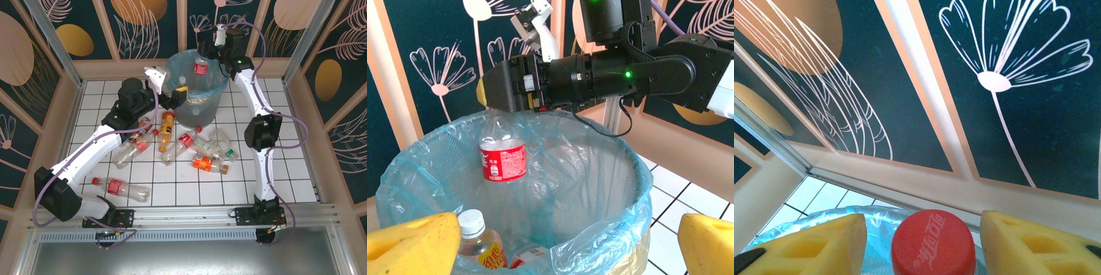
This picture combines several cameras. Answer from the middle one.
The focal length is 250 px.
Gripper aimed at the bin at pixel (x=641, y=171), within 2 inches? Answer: no
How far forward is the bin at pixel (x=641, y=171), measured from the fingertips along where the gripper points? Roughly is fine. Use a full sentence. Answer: Projected onto the approach axis, the distance from the fingertips to the bin at pixel (x=641, y=171) comes to 6 inches.
